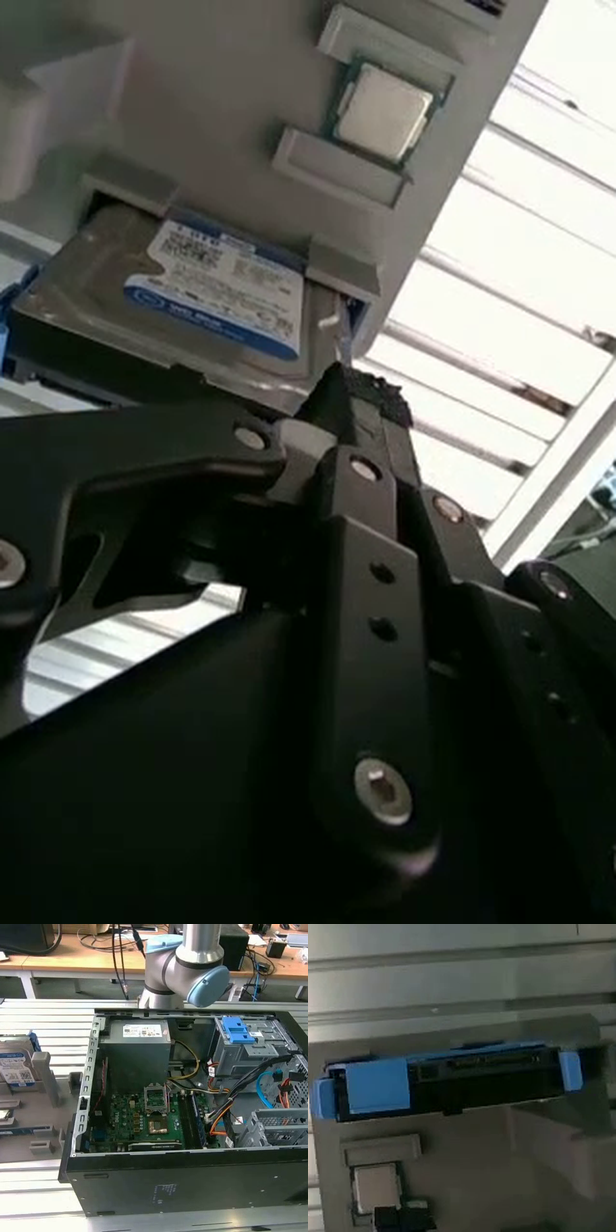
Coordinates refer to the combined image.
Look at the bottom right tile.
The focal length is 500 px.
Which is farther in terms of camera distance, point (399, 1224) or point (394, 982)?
point (394, 982)

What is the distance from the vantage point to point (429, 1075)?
0.712 ft

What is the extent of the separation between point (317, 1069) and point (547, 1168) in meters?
0.183

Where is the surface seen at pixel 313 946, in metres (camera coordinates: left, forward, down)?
(0.109, 0.354, -0.098)

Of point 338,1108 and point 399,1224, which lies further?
point 338,1108

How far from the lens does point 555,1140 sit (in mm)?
283

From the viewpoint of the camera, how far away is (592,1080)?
14.40 inches

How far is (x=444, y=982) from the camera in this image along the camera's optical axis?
37.4cm

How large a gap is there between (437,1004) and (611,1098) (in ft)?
0.484

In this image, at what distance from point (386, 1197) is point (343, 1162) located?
1.53 inches

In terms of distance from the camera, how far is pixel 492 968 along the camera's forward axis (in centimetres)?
38.0

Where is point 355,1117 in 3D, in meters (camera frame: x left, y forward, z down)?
(0.045, 0.210, 0.017)

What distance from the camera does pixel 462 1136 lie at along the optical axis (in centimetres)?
37.3

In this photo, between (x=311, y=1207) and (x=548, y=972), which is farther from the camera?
(x=548, y=972)

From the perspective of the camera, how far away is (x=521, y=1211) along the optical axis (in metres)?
0.385

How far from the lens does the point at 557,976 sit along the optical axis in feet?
1.279

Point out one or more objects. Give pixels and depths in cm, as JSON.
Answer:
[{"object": "disk", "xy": [452, 1085], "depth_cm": 21.9}]

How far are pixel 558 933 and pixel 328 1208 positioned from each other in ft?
0.873
